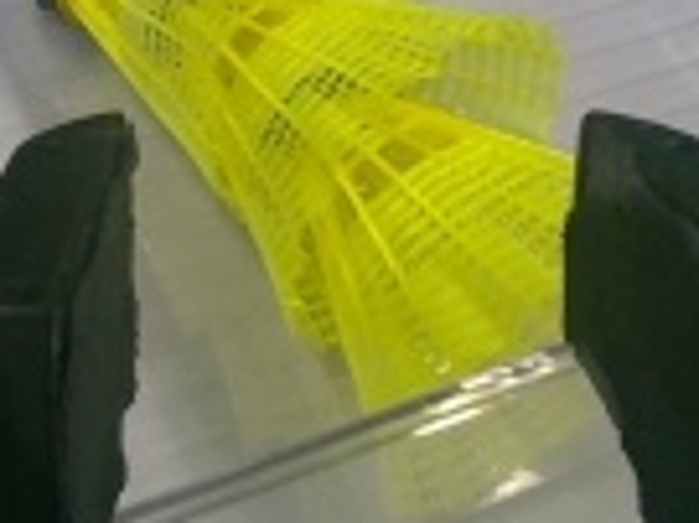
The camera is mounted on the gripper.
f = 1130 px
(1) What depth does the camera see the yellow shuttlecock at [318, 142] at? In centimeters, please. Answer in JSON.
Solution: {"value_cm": 17.7}
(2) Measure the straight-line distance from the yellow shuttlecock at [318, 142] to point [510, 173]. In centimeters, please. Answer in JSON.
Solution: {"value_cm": 3.1}
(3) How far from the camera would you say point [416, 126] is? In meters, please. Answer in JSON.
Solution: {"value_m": 0.173}
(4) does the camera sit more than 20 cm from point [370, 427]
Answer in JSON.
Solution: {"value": false}
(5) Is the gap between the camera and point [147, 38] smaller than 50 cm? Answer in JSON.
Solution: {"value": true}
